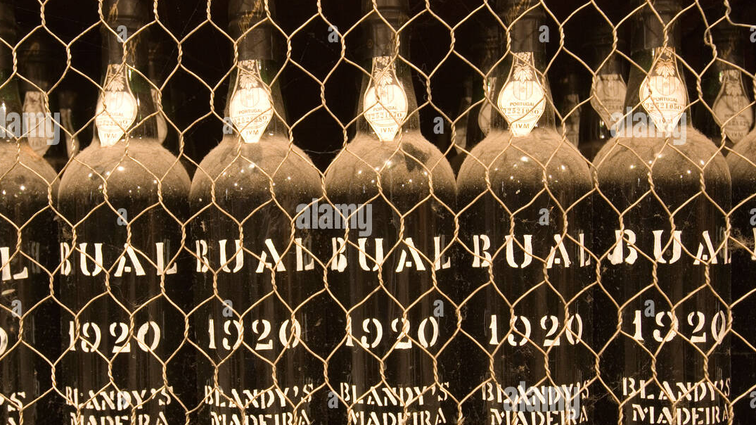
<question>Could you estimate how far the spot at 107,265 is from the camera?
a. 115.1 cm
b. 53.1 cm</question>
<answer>b</answer>
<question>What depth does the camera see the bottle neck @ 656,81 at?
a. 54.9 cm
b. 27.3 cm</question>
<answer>a</answer>
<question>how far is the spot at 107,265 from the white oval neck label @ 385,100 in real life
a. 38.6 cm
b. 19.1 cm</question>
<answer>b</answer>
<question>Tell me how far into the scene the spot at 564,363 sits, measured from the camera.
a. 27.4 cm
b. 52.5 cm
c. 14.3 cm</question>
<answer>b</answer>
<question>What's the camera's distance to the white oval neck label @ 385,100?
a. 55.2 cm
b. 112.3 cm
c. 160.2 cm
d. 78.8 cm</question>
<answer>a</answer>
